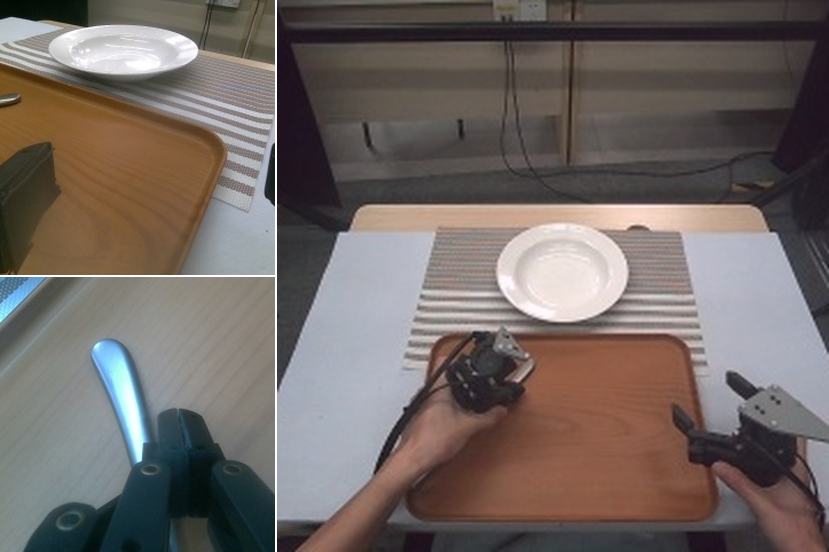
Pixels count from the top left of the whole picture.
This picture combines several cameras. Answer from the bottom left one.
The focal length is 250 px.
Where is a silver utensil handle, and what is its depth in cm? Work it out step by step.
Pixel: (119, 385)
Endpoints: (112, 404), (142, 393)
Size in the image = √((142 - 112)² + (404 - 393)²) = 32 px
Physical size ≈ 1.5 cm
Depth = focal length · physical size / size in the image = 250 · 1.5 / 32 = 11.7 cm
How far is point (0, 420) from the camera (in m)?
0.115
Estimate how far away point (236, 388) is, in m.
0.119
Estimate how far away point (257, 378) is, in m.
0.120
